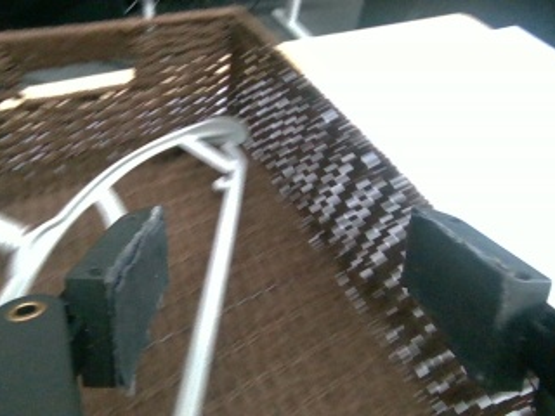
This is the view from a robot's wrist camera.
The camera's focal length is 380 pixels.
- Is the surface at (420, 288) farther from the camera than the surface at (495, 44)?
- no
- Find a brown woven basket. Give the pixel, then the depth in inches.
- (337, 174), 10.5 inches
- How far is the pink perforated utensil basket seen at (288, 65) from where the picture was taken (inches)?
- I don't see the pink perforated utensil basket anywhere in the frame.
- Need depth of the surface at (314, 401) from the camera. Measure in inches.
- 9.7 inches
